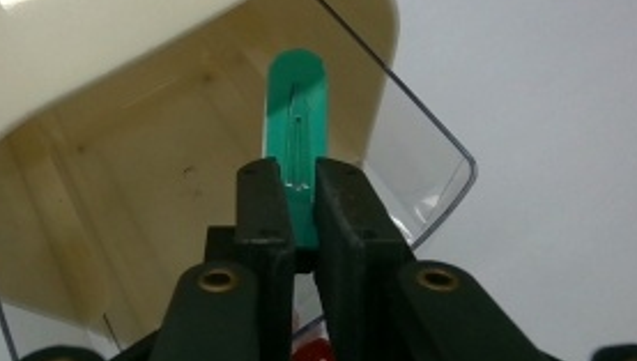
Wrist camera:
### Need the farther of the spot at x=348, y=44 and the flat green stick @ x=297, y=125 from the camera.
the spot at x=348, y=44

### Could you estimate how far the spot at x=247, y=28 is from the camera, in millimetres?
227mm

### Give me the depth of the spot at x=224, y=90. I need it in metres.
0.320m

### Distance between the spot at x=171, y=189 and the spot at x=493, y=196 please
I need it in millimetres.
192mm

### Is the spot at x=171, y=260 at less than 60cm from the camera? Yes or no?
yes

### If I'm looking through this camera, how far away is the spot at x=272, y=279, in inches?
3.1in

